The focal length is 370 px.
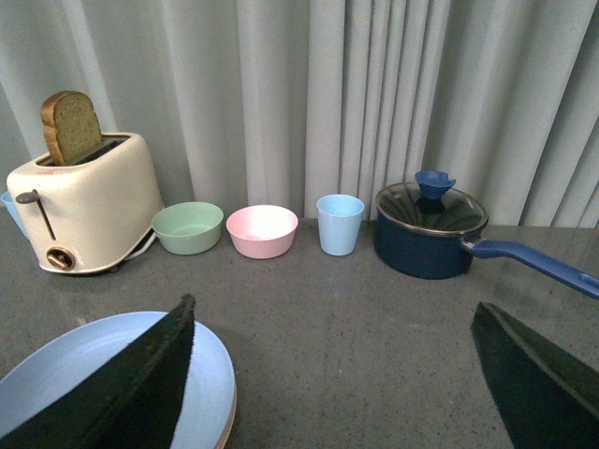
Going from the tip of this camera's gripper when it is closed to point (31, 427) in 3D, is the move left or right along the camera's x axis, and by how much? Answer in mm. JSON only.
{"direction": "left", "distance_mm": 50}

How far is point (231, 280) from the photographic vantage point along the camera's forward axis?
1.842 ft

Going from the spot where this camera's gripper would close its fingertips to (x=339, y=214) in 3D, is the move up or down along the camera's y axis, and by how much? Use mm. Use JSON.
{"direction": "up", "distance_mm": 47}

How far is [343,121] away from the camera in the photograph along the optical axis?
63.6 centimetres

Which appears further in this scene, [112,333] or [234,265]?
[234,265]

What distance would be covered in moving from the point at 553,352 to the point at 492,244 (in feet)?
1.54

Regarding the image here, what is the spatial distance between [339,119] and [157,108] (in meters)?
0.33

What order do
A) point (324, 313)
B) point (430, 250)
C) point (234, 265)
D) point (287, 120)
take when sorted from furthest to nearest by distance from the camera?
point (287, 120), point (234, 265), point (430, 250), point (324, 313)

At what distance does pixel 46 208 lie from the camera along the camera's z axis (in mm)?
487

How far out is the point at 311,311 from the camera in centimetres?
50.0

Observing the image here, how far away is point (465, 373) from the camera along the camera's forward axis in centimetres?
41.2

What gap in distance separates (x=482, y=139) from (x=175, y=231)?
564mm

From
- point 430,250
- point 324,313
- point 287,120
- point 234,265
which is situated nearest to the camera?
point 324,313

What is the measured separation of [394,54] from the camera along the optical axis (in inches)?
22.19

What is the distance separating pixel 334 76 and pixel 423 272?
1.095ft

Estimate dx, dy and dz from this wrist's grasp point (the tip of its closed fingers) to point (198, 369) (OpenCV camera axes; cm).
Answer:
(-11.5, 12.7, 29.3)

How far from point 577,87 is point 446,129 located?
200 millimetres

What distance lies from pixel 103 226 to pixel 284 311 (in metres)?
0.29

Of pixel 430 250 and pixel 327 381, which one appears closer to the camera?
pixel 327 381

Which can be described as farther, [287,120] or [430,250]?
[287,120]

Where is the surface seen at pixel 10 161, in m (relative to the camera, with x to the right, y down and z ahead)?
(-0.548, -0.128, 0.700)

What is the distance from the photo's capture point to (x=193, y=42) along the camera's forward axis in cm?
57.3

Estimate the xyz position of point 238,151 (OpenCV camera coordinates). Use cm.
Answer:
(-11.4, -14.4, 68.8)

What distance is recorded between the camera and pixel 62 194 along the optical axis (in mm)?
481

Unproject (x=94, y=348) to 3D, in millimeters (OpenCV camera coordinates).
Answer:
(-229, 134, 413)

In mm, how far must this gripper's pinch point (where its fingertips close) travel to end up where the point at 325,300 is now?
428

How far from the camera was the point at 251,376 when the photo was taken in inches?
16.05
